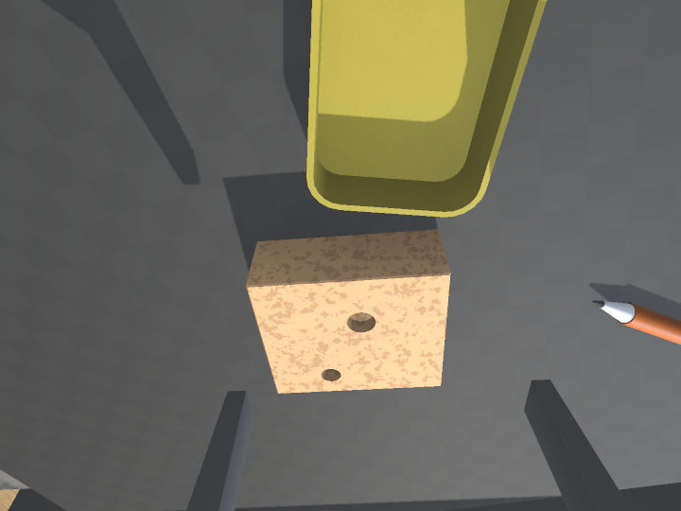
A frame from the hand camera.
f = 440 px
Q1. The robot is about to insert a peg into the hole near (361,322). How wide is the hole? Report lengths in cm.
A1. 1.0

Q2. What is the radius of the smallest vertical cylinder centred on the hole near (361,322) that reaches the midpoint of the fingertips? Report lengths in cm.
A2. 1.1

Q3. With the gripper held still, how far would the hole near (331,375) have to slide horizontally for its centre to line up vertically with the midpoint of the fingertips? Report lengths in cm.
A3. 2.9

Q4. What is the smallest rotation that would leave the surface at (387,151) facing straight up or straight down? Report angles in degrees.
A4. 0

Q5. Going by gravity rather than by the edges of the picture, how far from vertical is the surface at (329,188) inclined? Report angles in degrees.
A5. 0

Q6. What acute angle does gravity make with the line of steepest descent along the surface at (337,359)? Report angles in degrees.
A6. 90

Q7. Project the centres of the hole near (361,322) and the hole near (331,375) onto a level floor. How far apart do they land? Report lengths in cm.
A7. 3.1

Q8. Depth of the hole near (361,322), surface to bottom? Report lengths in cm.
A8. 0.5

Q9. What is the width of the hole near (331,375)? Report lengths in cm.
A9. 0.8

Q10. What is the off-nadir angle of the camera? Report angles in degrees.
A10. 38

